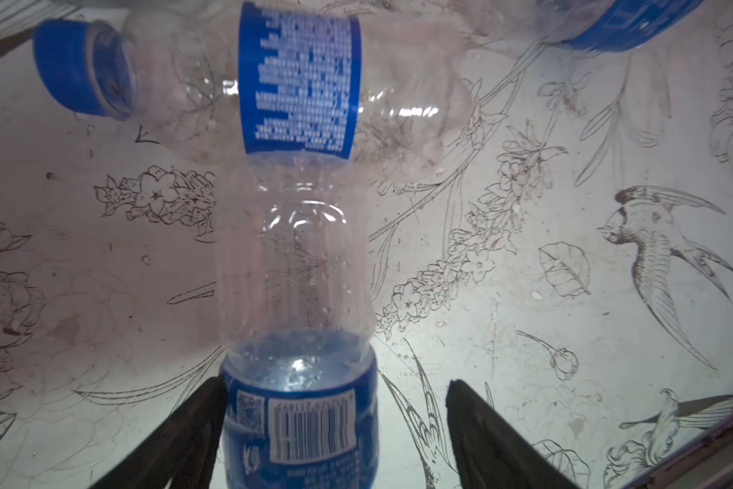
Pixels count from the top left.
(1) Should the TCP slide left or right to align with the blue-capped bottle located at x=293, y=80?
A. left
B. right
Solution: A
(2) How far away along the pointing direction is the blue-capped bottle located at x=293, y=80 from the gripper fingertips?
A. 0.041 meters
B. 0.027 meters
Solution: A
